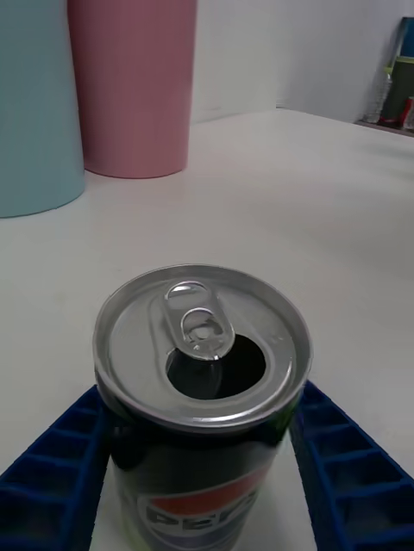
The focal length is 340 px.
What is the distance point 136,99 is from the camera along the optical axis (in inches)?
14.14

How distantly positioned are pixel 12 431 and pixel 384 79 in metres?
1.774

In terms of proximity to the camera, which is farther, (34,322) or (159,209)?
(159,209)

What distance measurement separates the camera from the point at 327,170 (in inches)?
19.84

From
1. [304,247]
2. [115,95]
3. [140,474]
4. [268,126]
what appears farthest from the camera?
[268,126]

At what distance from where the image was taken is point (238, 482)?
3.23 inches

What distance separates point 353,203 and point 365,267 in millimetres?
142

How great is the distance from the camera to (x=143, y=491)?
3.38 inches

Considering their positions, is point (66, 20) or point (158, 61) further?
point (158, 61)

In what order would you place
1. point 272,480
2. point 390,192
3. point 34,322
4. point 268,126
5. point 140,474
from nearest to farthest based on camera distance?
1. point 140,474
2. point 272,480
3. point 34,322
4. point 390,192
5. point 268,126

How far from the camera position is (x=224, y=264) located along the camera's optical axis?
281 mm

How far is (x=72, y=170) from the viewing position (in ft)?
1.125

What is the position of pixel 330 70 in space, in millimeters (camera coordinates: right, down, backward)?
(374, -621, -1004)

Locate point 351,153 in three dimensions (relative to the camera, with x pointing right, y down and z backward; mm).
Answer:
(255, -217, -589)

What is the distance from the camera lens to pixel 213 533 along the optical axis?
0.324 feet

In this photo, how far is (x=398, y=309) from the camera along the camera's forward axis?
0.840ft

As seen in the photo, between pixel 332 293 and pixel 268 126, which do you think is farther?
pixel 268 126

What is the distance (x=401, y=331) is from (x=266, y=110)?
2.419ft

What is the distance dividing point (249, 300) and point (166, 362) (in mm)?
31

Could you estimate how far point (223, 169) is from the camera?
472mm

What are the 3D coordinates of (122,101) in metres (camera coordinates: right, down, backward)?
(-0.089, -0.188, -0.358)

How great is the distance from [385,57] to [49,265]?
1.593 meters
